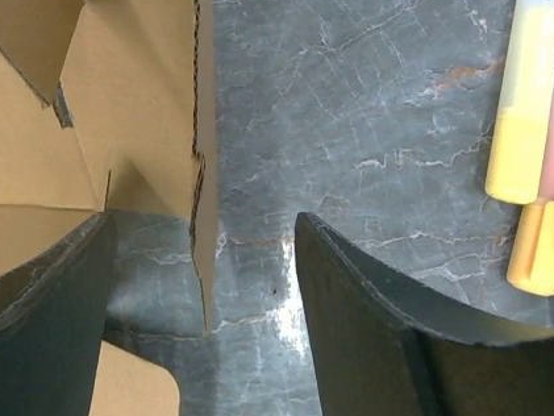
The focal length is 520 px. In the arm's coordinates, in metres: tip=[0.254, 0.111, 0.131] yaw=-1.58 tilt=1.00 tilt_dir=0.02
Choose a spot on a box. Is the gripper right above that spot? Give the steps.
Box: at (4, 46)
Where the gripper would land: (218, 224)
Offset right in the picture ≈ -0.046 m
Offset up in the picture ≈ 0.044 m
Picture right, in the arm's axes = (cos(yaw), sin(yaw)) = (cos(-1.58), sin(-1.58)) = (-0.009, -1.000)
Picture up, in the arm's axes = (-sin(yaw), cos(yaw)) = (1.000, -0.009)
Move = offset right × picture right + offset up × picture up = -0.046 × (-0.009, -1.000) + 0.044 × (1.000, -0.009) = (0.044, 0.046) m
Target = tip + move = (0.254, 0.111) + (0.044, 0.046) = (0.298, 0.157) m
Length of the move = √(0.044² + 0.046²) = 0.064 m
Lined up (within 0.02 m)? 0.064 ≥ 0.02, so no
